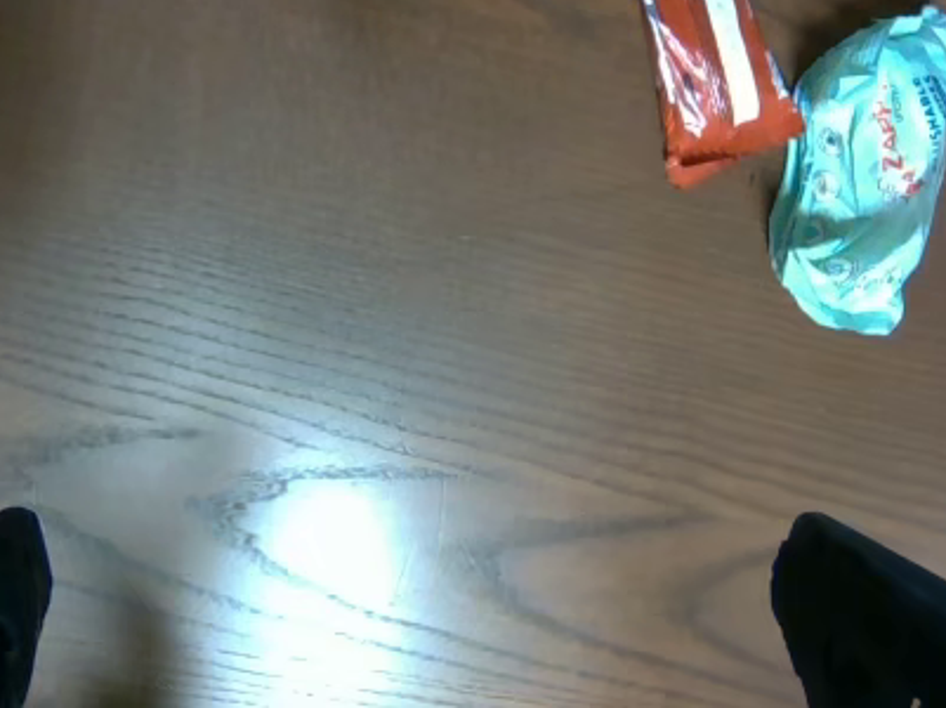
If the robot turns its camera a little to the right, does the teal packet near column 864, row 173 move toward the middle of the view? yes
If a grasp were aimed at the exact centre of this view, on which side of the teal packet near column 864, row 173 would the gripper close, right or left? left
